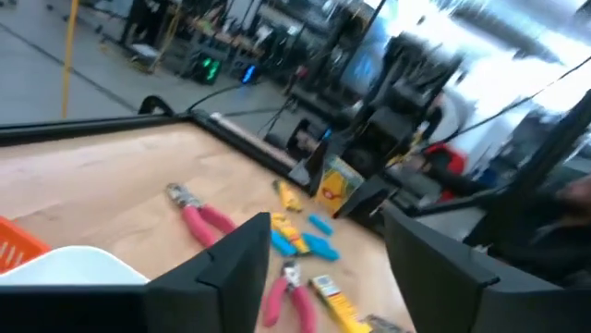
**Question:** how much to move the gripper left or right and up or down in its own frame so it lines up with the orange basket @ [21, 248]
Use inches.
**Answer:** It's 8.2 inches left and 2.8 inches down.

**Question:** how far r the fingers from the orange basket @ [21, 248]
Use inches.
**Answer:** About 9.3 inches from the orange basket.

